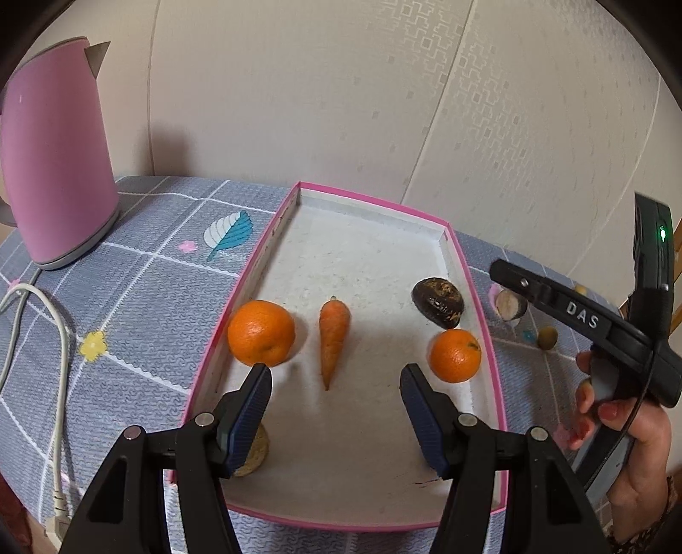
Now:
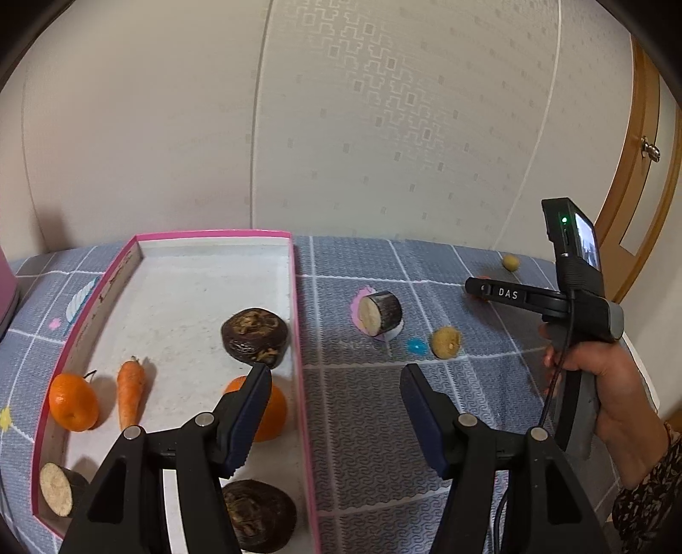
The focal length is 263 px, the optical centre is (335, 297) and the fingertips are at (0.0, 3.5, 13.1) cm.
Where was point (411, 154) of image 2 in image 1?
[537, 183]
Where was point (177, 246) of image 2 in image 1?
[339, 204]
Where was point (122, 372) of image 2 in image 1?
[330, 309]
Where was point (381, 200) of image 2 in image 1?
[506, 214]
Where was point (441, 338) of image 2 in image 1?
[547, 334]
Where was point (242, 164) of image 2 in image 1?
[413, 150]
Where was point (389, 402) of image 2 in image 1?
[518, 370]
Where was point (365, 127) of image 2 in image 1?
[513, 153]
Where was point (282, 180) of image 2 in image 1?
[440, 174]
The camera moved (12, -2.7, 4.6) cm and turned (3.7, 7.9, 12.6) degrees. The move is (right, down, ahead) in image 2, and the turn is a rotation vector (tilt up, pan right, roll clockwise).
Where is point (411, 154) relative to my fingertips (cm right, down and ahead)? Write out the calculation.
Match in image 1: (537, 183)
Lens distortion: too large to triangulate
Depth by eye ≈ 27.0 cm
Right of the camera ≈ 9.1 cm
Down from the camera ≈ -17.0 cm
From the fingertips = (right, down, depth) - fingertips = (9.1, -17.0, 27.0) - (0.0, 3.5, 13.1) = (9.1, -20.5, 13.9) cm
Between the fingers? no
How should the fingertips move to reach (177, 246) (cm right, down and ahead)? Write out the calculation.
Match in image 1: (339, 204)
Lens distortion: too large to triangulate
Depth by eye ≈ 24.3 cm
Right of the camera ≈ -17.2 cm
Down from the camera ≈ -5.4 cm
From the fingertips = (right, down, depth) - fingertips = (-17.2, -5.4, 24.3) - (0.0, 3.5, 13.1) = (-17.2, -8.9, 11.2) cm
Between the fingers? no
